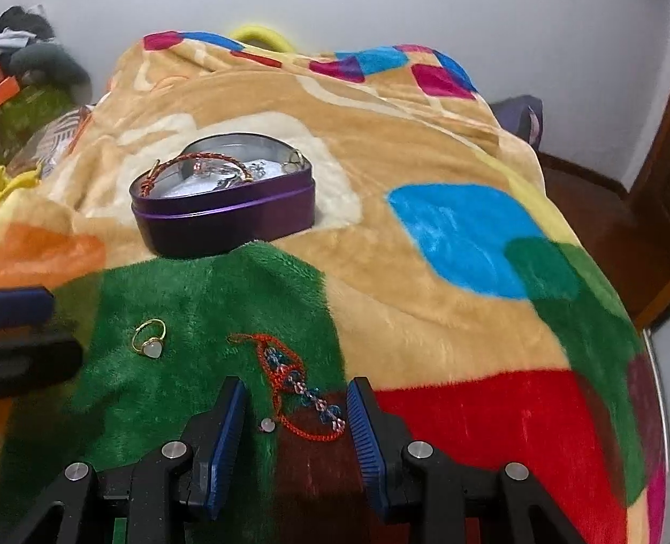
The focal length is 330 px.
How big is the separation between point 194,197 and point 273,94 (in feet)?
0.66

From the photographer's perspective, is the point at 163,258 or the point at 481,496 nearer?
the point at 481,496

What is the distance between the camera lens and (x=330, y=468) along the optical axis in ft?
0.31

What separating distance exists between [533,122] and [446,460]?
54.94 inches

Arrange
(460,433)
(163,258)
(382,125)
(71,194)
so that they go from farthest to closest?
(382,125)
(71,194)
(163,258)
(460,433)

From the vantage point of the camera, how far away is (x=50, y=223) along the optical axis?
16.4 cm

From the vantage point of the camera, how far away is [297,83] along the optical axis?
308 millimetres

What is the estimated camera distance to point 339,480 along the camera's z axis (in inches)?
3.61

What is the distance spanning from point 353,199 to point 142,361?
0.491ft

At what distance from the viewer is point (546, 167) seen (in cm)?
147.1

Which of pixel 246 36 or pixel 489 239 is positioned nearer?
pixel 489 239

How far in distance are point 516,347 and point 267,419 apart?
10.6 cm

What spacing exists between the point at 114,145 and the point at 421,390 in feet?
1.07

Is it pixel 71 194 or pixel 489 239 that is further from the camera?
pixel 71 194

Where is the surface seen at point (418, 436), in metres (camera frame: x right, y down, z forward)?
(0.030, 0.054, 0.100)

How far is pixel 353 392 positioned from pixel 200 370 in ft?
0.20

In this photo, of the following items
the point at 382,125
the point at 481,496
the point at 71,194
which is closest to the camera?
the point at 481,496

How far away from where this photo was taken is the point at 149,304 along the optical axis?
139mm

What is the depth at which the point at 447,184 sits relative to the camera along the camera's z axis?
215mm

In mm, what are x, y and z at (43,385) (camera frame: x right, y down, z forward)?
(-96, 36, 73)

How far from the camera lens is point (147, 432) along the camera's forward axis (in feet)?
0.32

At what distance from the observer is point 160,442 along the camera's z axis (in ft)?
0.31

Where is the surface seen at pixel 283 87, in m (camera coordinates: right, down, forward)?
(-0.046, -0.190, 0.298)
